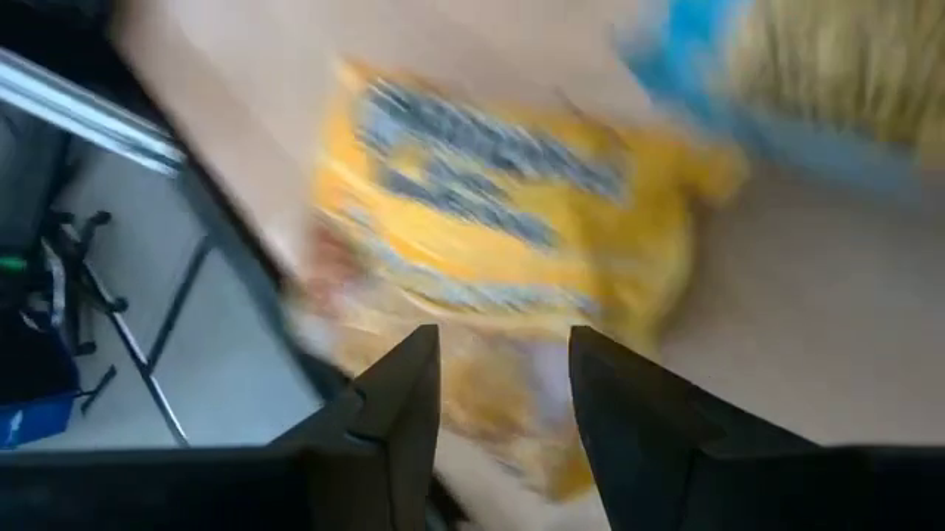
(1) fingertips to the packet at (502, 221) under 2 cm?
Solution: nope
